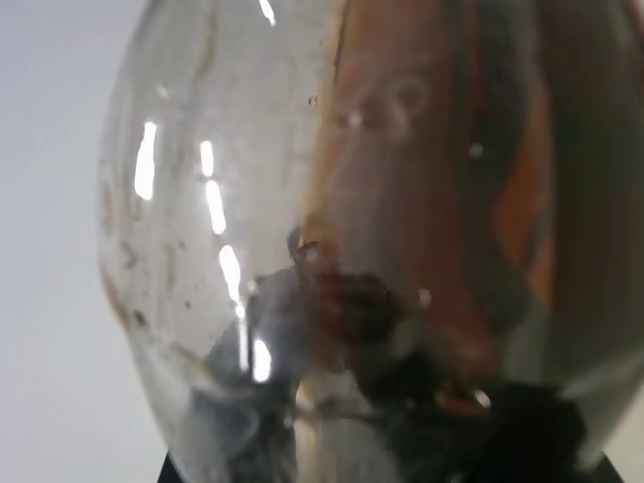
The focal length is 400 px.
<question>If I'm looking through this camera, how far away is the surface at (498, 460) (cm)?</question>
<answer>~6.0 cm</answer>
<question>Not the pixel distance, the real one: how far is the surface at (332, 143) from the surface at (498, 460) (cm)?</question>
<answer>~13.8 cm</answer>
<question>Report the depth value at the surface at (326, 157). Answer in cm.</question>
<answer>~17.2 cm</answer>
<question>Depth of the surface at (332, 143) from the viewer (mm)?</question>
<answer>~172 mm</answer>
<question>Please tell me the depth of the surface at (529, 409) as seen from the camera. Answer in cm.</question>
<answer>~7.0 cm</answer>
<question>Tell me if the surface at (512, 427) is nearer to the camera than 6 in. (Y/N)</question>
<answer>Y</answer>
